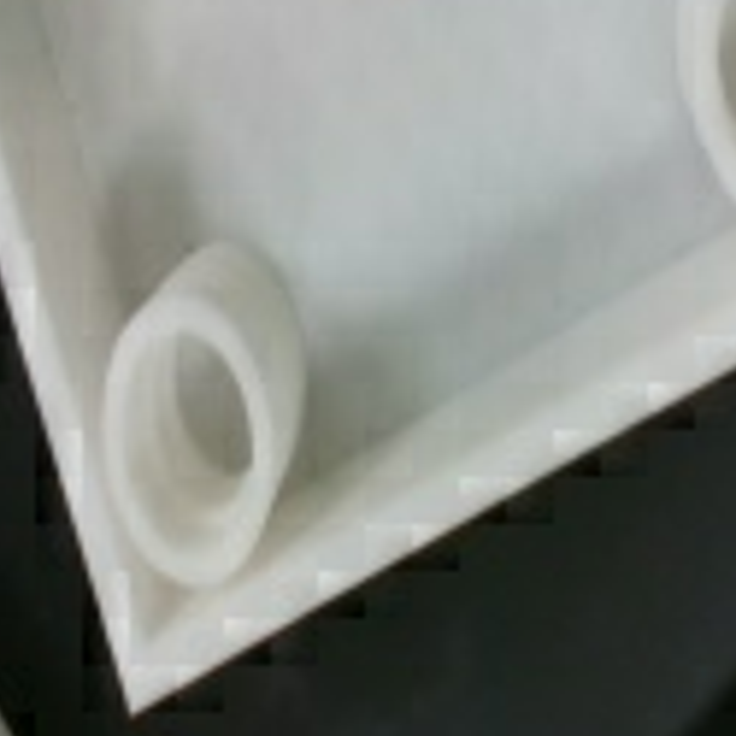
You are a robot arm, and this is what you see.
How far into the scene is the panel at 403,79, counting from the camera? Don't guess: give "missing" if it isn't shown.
Close to 18.5 cm.
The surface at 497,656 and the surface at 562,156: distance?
My estimate is 6.4 cm.
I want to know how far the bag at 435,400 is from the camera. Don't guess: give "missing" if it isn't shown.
missing
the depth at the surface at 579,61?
Close to 17.9 cm.
